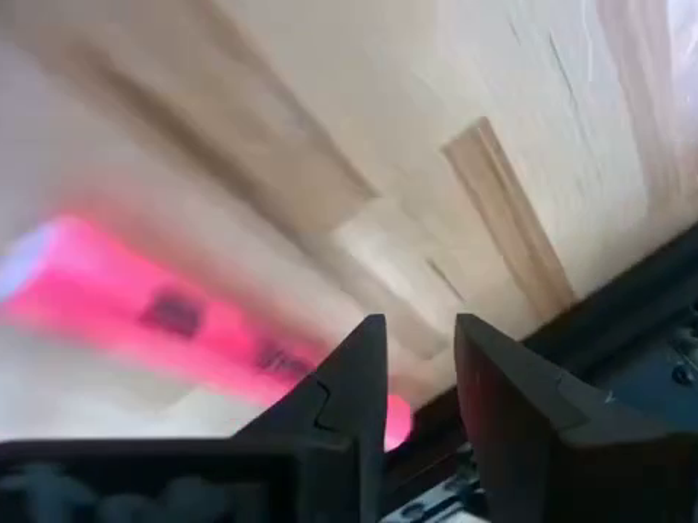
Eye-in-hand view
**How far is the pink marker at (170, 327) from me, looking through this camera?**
Somewhere near 0.105m.

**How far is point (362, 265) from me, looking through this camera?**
Somewhere near 0.111m.

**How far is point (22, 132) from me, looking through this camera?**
Somewhere near 0.073m.

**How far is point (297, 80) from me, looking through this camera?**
Somewhere near 0.080m.

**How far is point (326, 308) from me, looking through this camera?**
Somewhere near 0.117m.

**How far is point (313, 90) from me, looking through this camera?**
Somewhere near 0.082m.

